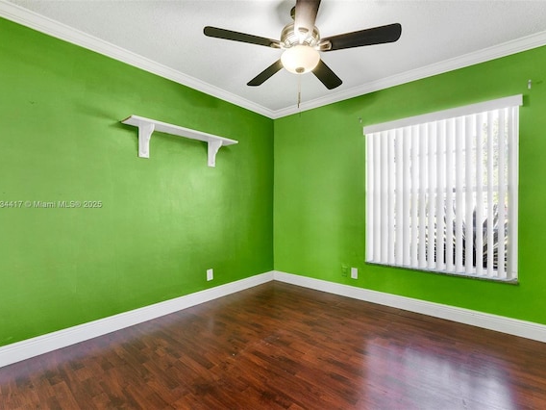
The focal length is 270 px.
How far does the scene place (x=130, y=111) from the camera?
2773mm

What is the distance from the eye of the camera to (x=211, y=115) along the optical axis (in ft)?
11.5

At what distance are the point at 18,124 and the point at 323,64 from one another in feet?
7.92

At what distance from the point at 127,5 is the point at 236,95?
1726 millimetres

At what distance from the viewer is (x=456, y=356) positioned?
2.05m

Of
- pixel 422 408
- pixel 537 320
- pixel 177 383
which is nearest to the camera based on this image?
pixel 422 408

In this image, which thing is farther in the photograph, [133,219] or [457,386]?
[133,219]

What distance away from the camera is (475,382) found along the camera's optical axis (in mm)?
1751

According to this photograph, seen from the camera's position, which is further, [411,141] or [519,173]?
[411,141]

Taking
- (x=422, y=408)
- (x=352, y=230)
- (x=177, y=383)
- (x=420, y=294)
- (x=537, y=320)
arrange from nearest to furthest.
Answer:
(x=422, y=408), (x=177, y=383), (x=537, y=320), (x=420, y=294), (x=352, y=230)

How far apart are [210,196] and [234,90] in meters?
1.42

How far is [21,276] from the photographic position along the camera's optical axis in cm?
219

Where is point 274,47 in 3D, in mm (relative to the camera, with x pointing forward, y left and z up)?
(1941, -16, 1139)

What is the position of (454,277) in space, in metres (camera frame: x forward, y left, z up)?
(2.66, -1.87, -0.75)

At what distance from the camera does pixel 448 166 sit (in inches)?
106

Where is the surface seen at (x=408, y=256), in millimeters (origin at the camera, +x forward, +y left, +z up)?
(2982, -1552, -589)

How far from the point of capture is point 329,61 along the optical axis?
272 centimetres

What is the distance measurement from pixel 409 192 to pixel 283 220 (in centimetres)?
193

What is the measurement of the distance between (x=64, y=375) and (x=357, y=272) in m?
2.95

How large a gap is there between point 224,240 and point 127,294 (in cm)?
128

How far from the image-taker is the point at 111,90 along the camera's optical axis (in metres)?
2.65

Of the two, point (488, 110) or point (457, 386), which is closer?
point (457, 386)

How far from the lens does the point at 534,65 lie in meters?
2.27
